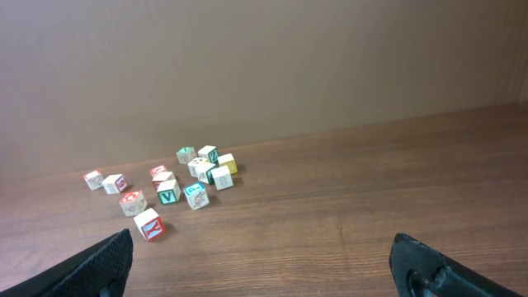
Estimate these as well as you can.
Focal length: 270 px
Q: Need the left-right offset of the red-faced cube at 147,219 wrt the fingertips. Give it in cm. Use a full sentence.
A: The side-to-side move that centers the gripper on the red-faced cube at 147,219 is 16.6 cm to the left.
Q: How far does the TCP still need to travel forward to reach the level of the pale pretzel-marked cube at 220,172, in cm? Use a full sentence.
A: The gripper's remaining advance to be level with the pale pretzel-marked cube at 220,172 is 34.3 cm.
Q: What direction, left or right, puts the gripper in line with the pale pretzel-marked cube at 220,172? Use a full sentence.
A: To bring the tool in line with the pale pretzel-marked cube at 220,172, nudge it left.
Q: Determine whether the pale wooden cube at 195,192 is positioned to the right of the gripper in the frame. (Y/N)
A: N.
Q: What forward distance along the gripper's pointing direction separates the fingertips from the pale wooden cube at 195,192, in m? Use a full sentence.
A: The pale wooden cube at 195,192 lies ahead of the gripper tips, along the gripper axis, by 0.291 m.
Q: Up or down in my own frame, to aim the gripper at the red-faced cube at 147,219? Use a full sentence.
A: To aim directly at the red-faced cube at 147,219, the end effector must shift, in its own frame, down.
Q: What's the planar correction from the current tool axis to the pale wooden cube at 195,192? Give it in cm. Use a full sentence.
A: The sideways and vertical offset from the gripper's axis to the pale wooden cube at 195,192 is 10.9 cm to the left and 17.4 cm down.
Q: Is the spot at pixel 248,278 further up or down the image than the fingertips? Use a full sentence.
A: In the image, the spot at pixel 248,278 appears further down.
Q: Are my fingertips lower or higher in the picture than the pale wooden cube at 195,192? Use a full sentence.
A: In the picture, the fingertips appear lower than the pale wooden cube at 195,192.
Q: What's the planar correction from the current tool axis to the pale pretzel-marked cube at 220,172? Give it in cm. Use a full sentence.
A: To center the pale pretzel-marked cube at 220,172 on the tool axis, the gripper moves 7.5 cm to the left and 16.7 cm down.
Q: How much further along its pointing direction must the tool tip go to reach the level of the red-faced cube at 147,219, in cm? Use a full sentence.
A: Projected onto the approach axis, the distance from the fingertips to the red-faced cube at 147,219 comes to 23.3 cm.
